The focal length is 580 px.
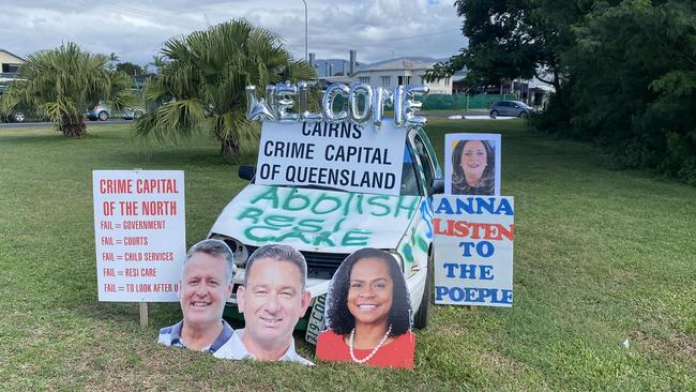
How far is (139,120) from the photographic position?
13141 mm

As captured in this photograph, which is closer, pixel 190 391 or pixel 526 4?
pixel 190 391

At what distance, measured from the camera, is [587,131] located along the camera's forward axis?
70.6ft

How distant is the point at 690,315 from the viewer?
189 inches

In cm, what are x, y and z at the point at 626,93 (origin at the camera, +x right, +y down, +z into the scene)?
(738, -271, 1548)

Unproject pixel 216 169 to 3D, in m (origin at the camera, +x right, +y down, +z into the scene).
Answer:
(-2.92, -0.58, 13.02)

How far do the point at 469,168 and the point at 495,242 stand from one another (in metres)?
0.69

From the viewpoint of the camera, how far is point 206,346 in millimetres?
3898

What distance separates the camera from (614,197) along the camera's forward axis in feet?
33.8

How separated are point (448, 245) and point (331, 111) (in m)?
1.54

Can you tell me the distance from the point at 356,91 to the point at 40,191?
7629 mm

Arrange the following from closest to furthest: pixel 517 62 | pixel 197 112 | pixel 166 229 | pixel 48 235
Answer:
pixel 166 229 → pixel 48 235 → pixel 197 112 → pixel 517 62

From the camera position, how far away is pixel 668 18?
10.3 metres

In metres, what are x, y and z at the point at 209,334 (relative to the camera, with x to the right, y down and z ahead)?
(-0.92, 0.92, 3.89)

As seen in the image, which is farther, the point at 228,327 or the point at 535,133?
the point at 535,133

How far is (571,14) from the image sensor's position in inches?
592

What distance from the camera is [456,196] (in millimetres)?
4922

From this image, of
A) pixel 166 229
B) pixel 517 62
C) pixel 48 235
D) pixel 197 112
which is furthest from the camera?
pixel 517 62

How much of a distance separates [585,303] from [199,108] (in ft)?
30.9

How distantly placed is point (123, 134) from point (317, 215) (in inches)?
832

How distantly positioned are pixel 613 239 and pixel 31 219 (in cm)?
768

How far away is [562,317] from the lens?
4.74 metres

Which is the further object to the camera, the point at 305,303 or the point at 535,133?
the point at 535,133
